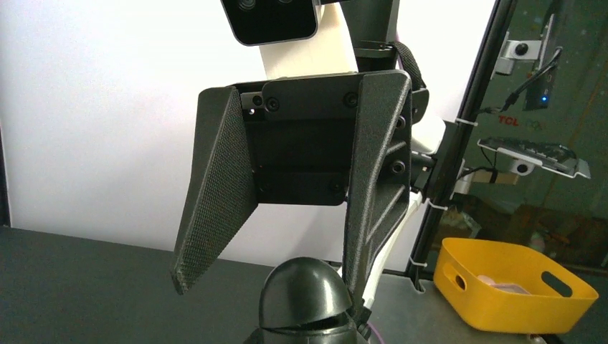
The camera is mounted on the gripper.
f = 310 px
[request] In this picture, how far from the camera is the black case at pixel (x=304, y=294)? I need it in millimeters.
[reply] 76 mm
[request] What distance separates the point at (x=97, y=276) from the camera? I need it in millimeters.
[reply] 603 mm
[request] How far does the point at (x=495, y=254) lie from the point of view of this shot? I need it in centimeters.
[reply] 82.2 cm
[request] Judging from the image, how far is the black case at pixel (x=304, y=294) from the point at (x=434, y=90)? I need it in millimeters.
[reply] 686 mm
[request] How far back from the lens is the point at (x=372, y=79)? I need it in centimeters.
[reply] 12.8 cm
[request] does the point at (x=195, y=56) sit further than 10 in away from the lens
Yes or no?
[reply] yes
